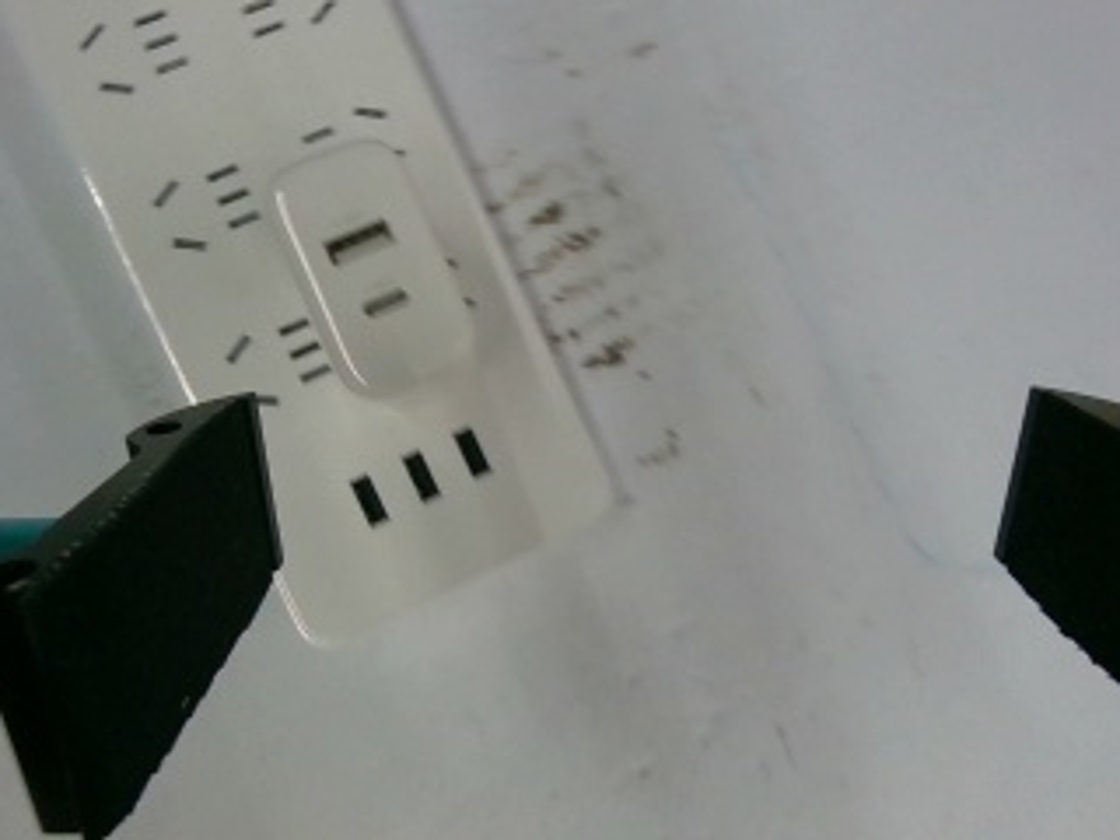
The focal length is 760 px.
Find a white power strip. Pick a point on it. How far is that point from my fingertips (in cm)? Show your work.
Where the fingertips would meet: at (619, 463), depth ≈ 11.2 cm
White power strip: at (257, 148), depth ≈ 18.8 cm
Ahead = object depth − fingertip depth = 18.8 − 11.2 = 7.6 cm
Right of the fingertips ≈ -8.4 cm
Down from the fingertips ≈ -7.4 cm
Distance = √(ahead² + right² + down²) = √(7.6² + (-8.4)² + (-7.4)²) = 13.5 cm
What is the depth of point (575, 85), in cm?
22.9
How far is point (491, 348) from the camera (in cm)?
19.4
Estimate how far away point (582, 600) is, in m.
0.22
